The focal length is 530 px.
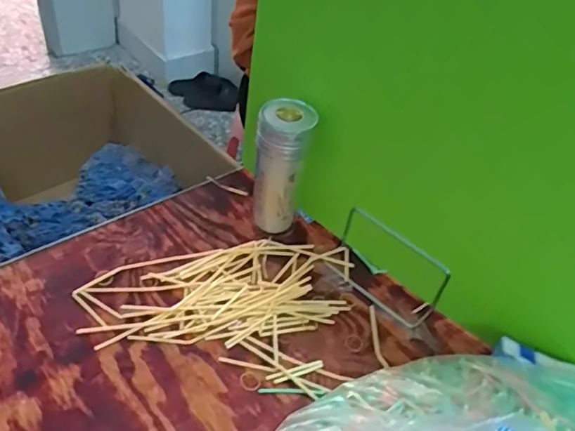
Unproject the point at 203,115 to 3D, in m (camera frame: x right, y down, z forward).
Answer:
(-0.321, -0.383, 2.025)

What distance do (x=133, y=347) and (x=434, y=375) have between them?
0.327 meters

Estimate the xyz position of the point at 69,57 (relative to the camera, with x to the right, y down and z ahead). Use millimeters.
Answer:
(-876, -639, 2134)

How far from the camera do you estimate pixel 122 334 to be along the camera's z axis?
60.1 cm

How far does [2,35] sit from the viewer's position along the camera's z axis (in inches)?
91.58

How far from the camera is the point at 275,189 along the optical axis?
679mm

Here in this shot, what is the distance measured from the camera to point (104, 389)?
557 millimetres

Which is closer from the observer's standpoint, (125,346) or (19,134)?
(125,346)

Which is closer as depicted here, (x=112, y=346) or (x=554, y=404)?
(x=554, y=404)

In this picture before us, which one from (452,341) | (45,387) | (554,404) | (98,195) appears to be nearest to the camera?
(554,404)

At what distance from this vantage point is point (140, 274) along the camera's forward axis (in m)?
0.668

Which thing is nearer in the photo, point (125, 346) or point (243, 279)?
point (125, 346)

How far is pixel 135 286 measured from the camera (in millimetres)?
652

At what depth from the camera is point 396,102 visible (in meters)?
0.869

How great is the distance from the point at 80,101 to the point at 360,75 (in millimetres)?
666

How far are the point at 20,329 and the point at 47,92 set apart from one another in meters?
0.677

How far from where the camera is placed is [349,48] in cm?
75.9

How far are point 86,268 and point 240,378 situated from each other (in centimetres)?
24.6

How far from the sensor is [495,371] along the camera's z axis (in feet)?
1.756

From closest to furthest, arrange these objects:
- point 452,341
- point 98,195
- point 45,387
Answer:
1. point 45,387
2. point 452,341
3. point 98,195

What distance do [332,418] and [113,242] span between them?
37.8 centimetres

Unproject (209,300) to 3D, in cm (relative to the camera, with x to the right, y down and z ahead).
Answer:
(-9.4, 10.2, 63.5)

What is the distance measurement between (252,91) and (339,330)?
33.8 cm
